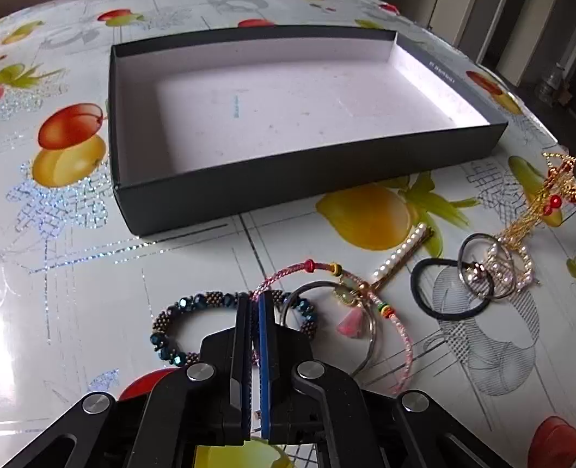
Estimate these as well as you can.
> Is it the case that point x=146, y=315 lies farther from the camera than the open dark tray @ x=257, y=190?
No.
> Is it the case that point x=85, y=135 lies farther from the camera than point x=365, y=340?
Yes.
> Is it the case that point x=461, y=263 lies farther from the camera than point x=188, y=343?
Yes.
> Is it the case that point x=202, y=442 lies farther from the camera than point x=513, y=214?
No.
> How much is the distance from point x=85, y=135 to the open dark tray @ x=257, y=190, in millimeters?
144 mm.
